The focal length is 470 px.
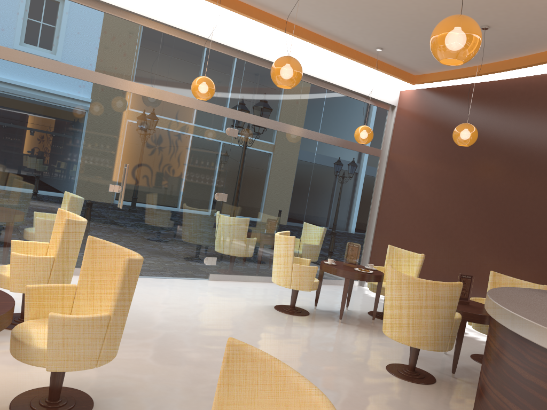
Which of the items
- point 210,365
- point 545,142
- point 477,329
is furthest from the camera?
point 545,142

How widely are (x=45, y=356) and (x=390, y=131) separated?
7603mm

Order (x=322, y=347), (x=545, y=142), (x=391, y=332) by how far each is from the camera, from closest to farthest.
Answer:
(x=391, y=332), (x=322, y=347), (x=545, y=142)

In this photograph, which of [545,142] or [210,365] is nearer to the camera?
[210,365]

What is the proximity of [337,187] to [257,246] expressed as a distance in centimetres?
189

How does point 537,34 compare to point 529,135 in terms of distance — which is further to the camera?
point 529,135

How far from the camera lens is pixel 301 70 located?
431cm

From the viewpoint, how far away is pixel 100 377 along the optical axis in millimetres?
3423

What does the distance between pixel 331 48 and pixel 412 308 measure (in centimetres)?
460

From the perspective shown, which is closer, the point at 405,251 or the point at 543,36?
the point at 543,36

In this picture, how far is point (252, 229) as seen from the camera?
763 centimetres

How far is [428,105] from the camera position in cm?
839

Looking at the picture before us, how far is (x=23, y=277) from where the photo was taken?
390 cm

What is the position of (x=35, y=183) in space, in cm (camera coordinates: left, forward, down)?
(292, 581, -27)

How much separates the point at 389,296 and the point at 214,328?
6.05 ft

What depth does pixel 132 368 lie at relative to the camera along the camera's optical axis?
12.0 ft

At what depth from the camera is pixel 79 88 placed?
596 cm

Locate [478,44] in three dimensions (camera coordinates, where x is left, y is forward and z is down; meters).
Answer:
(-1.21, 2.79, -0.95)

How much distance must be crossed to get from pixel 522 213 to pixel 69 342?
617 centimetres

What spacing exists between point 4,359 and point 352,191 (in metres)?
6.44

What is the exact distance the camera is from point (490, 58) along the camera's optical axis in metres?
6.99

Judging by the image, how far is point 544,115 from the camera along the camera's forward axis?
6.56 metres

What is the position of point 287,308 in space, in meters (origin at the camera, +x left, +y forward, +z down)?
(-0.19, 6.28, 1.37)
